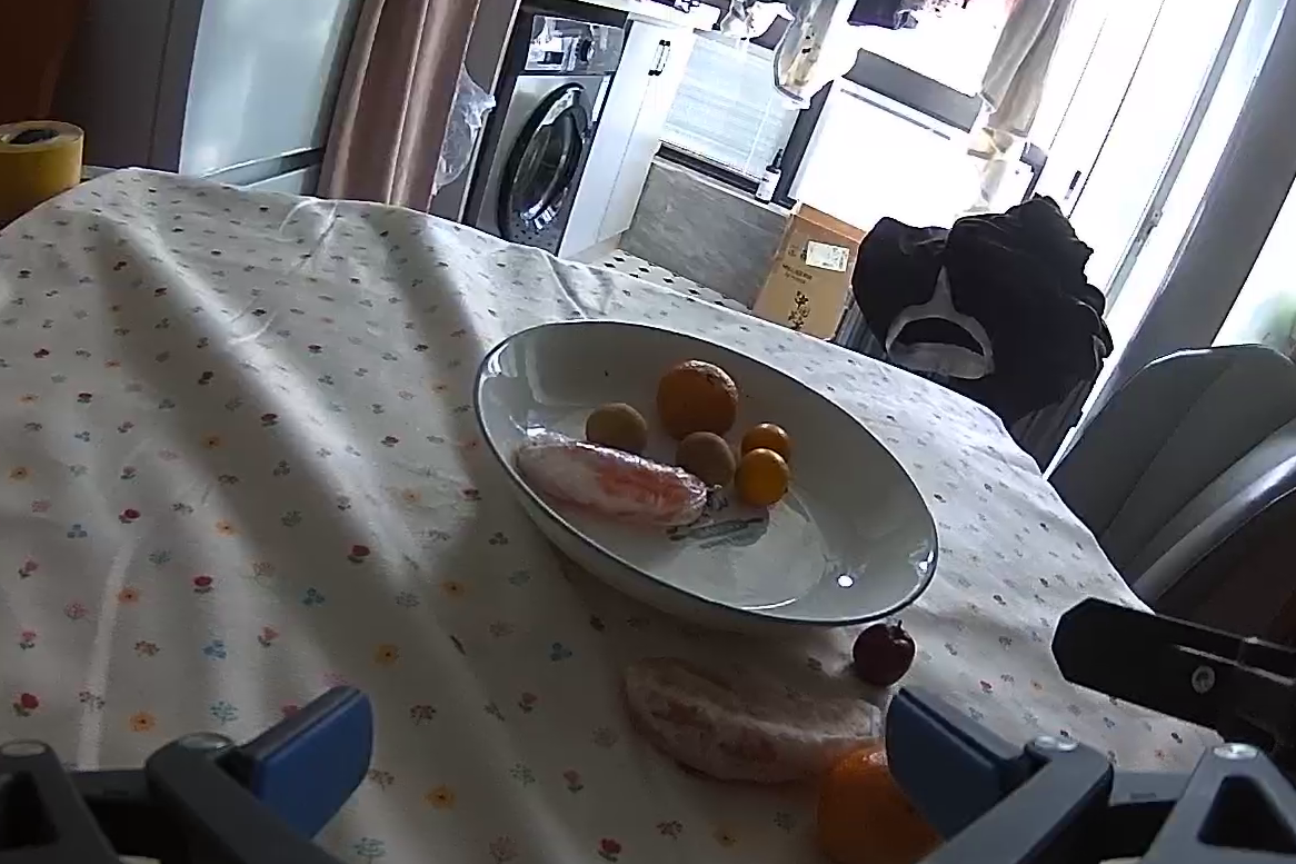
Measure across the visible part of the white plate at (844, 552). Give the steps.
Actual size ≈ 19.5 cm
Opposite edges: (474, 390), (932, 573)
Apparent size = √((932 - 474)² + (573 - 390)²) = 493 px
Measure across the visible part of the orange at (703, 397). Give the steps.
Actual size ≈ 3.8 cm
Opposite edges: (657, 403), (737, 393)
Apparent size = √((737 - 657)² + (403 - 393)²) = 81 px
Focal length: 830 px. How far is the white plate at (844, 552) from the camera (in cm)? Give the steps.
Distance = focal length · actual size / apparent size = 830 · 19.5 / 493 = 32.8 cm
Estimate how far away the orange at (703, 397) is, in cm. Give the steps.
Distance = focal length · actual size / apparent size = 830 · 3.8 / 81 = 38.9 cm
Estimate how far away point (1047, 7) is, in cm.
157.6
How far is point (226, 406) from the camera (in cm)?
30.3
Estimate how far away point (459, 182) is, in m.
1.604
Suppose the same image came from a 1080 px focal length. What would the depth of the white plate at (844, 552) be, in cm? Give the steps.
Distance = focal length · actual size / apparent size = 1080 · 19.5 / 493 = 42.7 cm
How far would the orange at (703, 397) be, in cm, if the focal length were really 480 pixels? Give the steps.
Distance = focal length · actual size / apparent size = 480 · 3.8 / 81 = 22.5 cm
